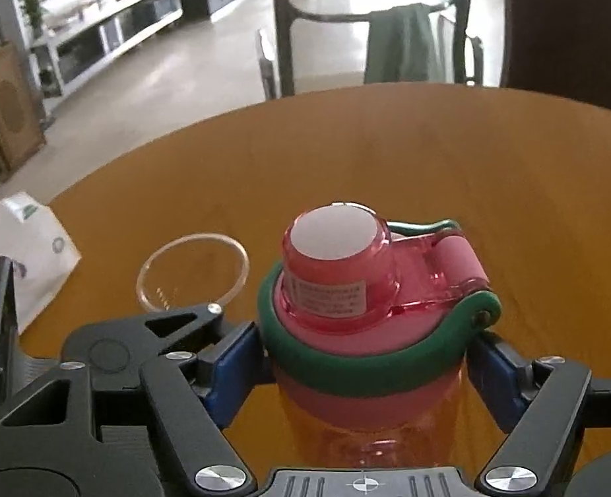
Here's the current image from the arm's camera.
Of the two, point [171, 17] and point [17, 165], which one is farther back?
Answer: Point [171, 17]
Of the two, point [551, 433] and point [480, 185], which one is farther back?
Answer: Point [480, 185]
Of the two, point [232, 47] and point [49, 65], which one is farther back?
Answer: Point [232, 47]
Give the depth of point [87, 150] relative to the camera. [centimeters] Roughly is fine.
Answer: 236 cm
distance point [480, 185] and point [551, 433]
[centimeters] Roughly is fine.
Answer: 43 cm
